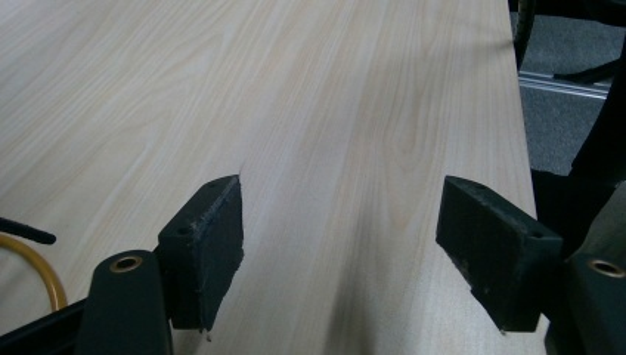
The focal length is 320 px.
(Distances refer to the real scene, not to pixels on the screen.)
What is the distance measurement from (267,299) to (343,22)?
237 millimetres

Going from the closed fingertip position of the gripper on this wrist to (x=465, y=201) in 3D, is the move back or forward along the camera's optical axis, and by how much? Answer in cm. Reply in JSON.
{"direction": "back", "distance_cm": 2.4}

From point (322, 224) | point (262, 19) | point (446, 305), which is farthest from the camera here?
point (262, 19)

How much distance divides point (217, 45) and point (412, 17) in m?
0.171

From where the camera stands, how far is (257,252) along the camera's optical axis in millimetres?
162

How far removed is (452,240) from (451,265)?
0.228 ft

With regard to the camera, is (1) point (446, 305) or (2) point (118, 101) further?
(2) point (118, 101)

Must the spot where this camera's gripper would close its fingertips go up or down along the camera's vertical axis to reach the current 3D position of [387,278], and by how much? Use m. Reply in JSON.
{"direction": "down", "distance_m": 0.041}

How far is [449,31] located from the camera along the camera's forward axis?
269 mm

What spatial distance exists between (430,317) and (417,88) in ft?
0.510

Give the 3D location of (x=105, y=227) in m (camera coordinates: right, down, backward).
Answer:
(-0.112, 0.026, -0.171)

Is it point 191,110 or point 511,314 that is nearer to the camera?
point 511,314

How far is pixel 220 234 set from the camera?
3.26 inches

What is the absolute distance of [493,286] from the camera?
0.256 feet

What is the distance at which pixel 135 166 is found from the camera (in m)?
0.194

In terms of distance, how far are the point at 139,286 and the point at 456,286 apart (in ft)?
0.454

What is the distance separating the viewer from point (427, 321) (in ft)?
0.466

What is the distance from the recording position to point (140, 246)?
0.165 metres

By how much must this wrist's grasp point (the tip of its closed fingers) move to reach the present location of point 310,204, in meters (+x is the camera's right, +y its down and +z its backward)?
(-0.011, 0.007, -0.064)

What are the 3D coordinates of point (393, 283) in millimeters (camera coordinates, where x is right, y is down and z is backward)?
(38, 50, -152)

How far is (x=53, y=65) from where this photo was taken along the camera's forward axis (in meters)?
0.253

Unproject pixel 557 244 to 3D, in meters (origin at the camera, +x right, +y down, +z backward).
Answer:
(0.052, 0.014, -0.068)

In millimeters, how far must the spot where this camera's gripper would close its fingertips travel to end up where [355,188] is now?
70

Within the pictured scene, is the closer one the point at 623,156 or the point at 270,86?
the point at 270,86

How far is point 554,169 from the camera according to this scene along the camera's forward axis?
3.263 ft

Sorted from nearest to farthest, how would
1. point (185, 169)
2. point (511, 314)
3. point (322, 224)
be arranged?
point (511, 314) → point (322, 224) → point (185, 169)

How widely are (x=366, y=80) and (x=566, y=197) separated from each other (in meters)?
0.215
